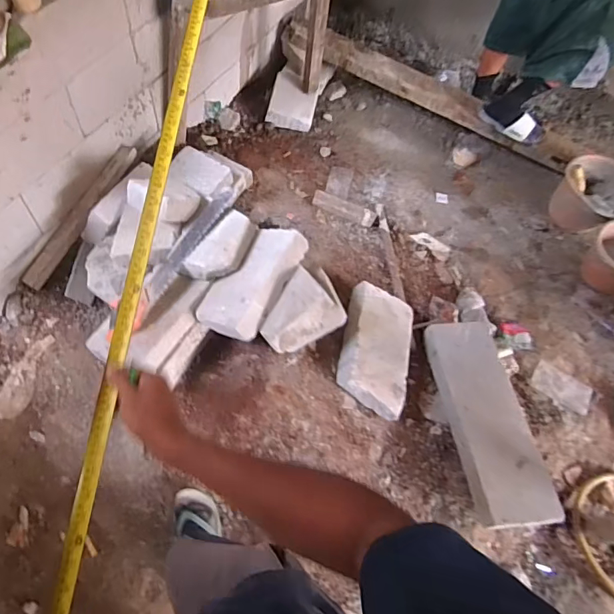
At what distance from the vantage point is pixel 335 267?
5.427 ft

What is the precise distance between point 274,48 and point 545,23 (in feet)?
3.406

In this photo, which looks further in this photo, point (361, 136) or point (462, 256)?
point (361, 136)

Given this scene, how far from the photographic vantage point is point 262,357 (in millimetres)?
1337

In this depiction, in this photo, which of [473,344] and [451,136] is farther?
[451,136]

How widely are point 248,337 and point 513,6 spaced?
144.6 cm

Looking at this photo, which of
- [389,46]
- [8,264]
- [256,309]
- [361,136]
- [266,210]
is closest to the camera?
[256,309]

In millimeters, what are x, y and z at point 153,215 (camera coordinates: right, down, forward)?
(-212, -125, 600)

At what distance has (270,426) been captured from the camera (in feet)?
4.208

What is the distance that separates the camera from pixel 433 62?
227.1cm

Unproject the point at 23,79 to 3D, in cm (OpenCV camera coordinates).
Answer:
(-72.8, -58.3, 107.7)

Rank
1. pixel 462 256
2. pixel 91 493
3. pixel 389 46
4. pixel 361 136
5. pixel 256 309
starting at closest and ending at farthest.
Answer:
pixel 91 493 < pixel 256 309 < pixel 462 256 < pixel 361 136 < pixel 389 46

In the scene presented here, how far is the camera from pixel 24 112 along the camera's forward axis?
1.132 metres

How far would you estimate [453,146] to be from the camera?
2096 millimetres

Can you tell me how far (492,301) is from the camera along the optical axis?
1.803 metres

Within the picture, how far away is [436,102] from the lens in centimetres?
199.7

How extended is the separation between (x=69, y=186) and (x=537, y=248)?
1.733 meters

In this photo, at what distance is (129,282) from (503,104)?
1844 mm

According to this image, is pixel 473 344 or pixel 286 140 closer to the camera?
pixel 473 344

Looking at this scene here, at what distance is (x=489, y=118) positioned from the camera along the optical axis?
198.1cm

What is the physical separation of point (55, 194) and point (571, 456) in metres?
1.783

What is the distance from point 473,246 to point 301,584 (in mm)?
1525

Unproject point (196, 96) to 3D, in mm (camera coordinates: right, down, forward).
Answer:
(-447, -834, 1770)
